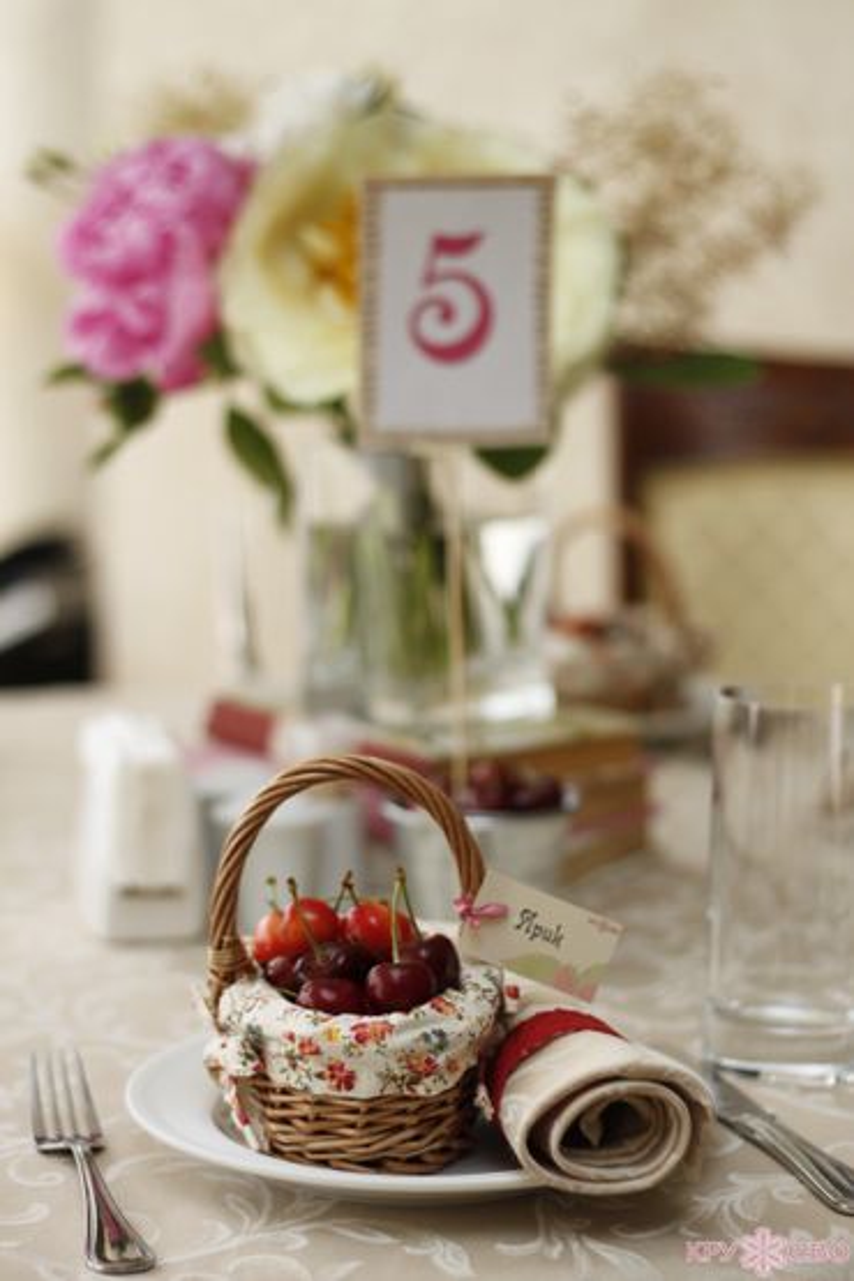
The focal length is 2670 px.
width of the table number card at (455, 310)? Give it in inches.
About 3.6 in.
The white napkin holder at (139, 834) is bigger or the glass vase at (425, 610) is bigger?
The glass vase.
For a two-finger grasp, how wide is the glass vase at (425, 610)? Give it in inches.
About 4.2 in.
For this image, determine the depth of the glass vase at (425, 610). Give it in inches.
About 57.0 in.
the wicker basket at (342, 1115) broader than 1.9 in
Yes.
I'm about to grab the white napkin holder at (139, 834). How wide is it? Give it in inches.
About 2.3 in.
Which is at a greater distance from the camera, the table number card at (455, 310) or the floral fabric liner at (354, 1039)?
The table number card.
